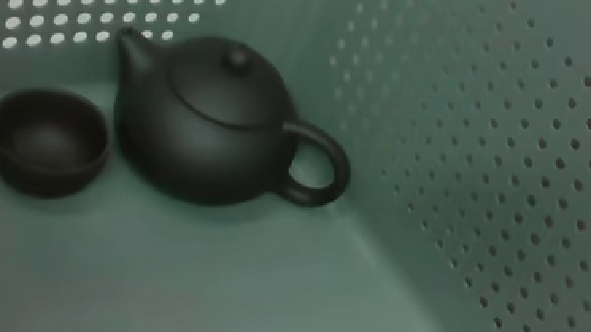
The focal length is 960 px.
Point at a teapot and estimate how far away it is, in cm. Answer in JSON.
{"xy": [210, 129], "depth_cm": 39.0}
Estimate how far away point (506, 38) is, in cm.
34.9
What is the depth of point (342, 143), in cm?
43.0
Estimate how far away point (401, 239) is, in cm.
40.9
